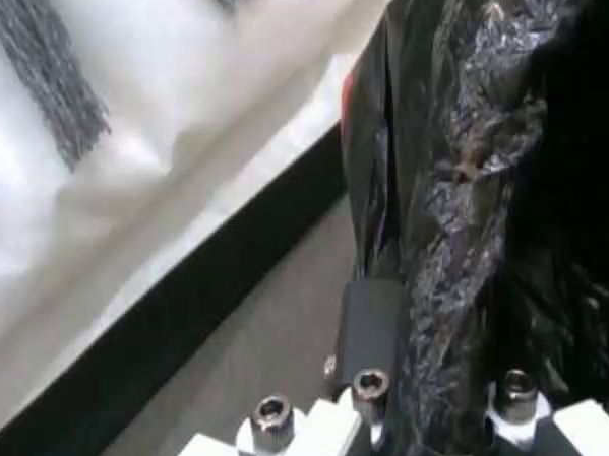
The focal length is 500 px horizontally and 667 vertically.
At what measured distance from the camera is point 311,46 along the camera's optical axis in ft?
0.822

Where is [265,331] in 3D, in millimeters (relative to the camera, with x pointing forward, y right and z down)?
(381, -28, 59)

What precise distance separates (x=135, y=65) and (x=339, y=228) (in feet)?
0.713

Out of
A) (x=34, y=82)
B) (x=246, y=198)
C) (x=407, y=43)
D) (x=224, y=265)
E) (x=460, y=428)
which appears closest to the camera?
(x=460, y=428)

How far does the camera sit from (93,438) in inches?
12.75

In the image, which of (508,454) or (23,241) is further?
(23,241)

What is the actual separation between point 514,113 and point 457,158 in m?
0.013

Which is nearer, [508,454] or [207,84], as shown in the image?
[508,454]

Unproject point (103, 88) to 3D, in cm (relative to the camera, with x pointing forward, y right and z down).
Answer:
(19.6, -7.3, -3.8)

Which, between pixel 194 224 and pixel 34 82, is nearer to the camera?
pixel 34 82

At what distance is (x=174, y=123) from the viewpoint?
217 mm

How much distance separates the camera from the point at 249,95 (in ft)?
0.778

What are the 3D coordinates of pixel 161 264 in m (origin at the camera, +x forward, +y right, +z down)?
(0.250, -0.068, 0.014)

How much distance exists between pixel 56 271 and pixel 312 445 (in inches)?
6.14

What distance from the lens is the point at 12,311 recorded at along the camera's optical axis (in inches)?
7.93

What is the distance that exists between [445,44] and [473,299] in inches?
1.53

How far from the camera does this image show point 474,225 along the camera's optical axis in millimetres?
89

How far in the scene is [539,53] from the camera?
9.1 centimetres

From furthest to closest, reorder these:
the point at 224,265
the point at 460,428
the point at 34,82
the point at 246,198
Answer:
the point at 224,265
the point at 246,198
the point at 34,82
the point at 460,428

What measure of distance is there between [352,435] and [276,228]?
0.264 metres

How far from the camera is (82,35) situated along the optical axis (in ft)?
0.616

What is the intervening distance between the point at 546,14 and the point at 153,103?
6.18 inches

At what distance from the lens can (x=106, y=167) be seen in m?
0.205
